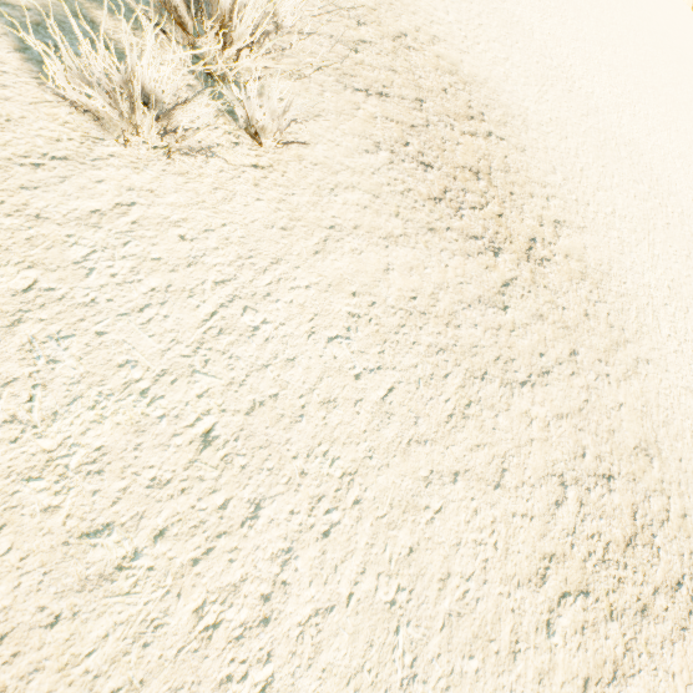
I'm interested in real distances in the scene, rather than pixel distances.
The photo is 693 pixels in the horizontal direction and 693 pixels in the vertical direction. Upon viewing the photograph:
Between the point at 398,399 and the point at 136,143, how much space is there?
2497mm

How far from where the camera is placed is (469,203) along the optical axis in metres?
4.56

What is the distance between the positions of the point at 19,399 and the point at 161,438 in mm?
630

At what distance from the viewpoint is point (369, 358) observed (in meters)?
2.92

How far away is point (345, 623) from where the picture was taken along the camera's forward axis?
81.6 inches

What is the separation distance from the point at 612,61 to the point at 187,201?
1629 cm

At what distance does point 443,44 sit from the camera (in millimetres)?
6420

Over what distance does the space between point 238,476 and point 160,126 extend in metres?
2.60

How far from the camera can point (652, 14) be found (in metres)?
29.1

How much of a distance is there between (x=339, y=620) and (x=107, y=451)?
56.9 inches

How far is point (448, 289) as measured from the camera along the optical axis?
12.1 ft

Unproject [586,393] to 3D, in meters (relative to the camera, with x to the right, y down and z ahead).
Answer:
(2.45, 0.48, 3.93)

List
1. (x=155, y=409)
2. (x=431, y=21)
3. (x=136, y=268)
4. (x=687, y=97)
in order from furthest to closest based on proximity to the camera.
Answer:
(x=687, y=97) → (x=431, y=21) → (x=136, y=268) → (x=155, y=409)

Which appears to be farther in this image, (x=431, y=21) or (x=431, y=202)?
(x=431, y=21)

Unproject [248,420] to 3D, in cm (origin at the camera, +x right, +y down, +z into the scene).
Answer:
(-56, 43, 233)

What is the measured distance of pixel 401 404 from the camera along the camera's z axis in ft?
9.39

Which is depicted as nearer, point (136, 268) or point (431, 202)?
point (136, 268)

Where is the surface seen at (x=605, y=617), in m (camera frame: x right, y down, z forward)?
(1.90, 1.99, 2.80)

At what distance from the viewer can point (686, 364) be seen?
5.27 metres

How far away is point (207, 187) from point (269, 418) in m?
1.77

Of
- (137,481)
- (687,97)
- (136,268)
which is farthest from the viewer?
(687,97)

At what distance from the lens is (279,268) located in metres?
2.93

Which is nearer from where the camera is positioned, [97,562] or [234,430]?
[97,562]
